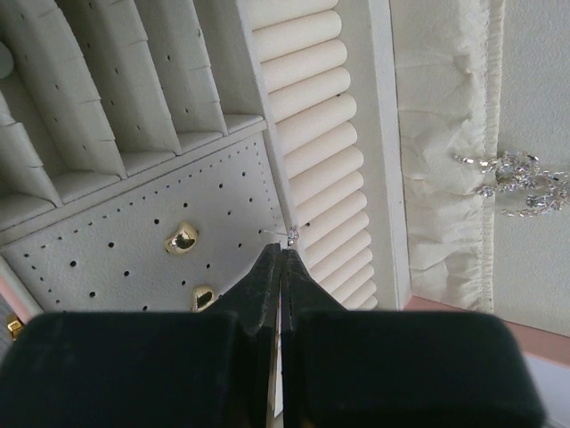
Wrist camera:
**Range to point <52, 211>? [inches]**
3.9 inches.

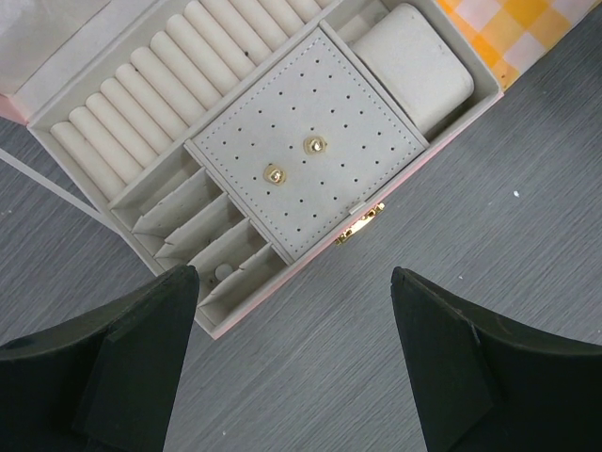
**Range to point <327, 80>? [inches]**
8.6 inches.

